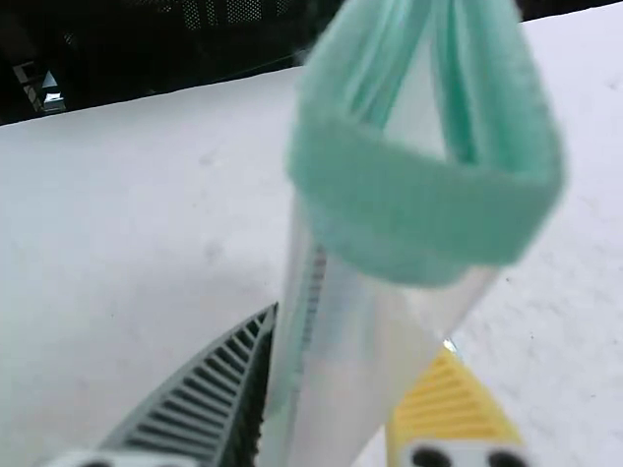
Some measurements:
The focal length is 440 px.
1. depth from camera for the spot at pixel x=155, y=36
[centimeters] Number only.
54.2
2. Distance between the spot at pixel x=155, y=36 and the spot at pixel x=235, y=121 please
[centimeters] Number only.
22.9
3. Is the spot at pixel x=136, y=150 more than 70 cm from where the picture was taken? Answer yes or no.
no
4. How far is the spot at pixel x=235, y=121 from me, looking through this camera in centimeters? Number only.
40.5
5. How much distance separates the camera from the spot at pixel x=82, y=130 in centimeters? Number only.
39.3
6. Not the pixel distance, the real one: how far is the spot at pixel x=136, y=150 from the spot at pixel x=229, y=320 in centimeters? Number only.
19.0
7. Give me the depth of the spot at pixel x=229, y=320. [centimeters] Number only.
26.7
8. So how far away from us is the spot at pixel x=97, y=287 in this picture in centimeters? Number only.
28.2
